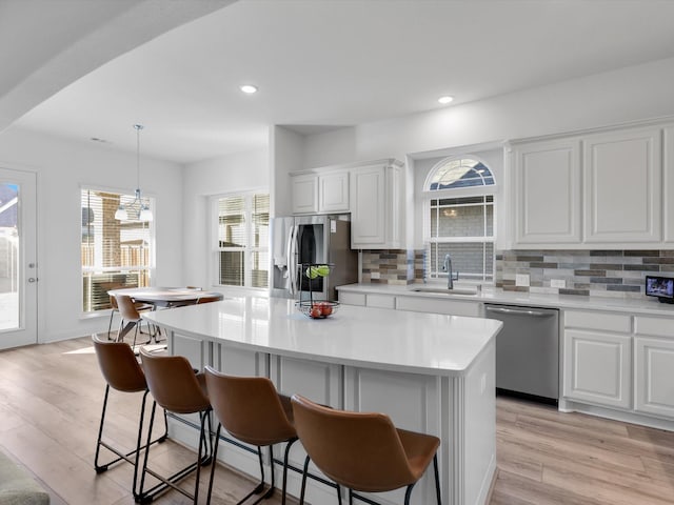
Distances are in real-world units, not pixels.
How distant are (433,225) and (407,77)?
1.73m

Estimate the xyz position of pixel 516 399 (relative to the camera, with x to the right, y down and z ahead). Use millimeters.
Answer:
(1564, 1279, 3246)

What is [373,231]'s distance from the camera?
4.24 metres

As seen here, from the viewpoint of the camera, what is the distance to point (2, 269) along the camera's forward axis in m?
4.73

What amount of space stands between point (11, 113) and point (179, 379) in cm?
163

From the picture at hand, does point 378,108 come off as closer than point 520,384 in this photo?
No

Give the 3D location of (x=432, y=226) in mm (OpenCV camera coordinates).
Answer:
(1133, -307, 4430)

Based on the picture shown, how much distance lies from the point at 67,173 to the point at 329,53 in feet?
14.6

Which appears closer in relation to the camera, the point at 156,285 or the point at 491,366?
the point at 491,366

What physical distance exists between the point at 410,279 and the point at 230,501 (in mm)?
2993

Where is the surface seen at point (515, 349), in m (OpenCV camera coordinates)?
(1.51, 0.82, 3.16)

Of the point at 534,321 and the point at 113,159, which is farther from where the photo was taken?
the point at 113,159

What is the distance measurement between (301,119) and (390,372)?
3.56 m

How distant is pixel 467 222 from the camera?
13.8 feet

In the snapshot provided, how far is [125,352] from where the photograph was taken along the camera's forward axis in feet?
6.67

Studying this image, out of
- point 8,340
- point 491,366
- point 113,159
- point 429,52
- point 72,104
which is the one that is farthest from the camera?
point 113,159

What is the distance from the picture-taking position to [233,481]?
212cm

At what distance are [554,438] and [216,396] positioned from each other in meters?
2.38

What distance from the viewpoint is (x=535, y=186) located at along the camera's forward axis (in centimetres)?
331

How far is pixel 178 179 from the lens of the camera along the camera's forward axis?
674 cm

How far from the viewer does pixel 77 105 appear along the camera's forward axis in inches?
157

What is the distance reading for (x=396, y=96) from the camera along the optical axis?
147 inches

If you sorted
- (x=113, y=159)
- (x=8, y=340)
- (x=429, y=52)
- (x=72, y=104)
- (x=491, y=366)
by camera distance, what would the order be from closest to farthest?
(x=491, y=366) < (x=429, y=52) < (x=72, y=104) < (x=8, y=340) < (x=113, y=159)
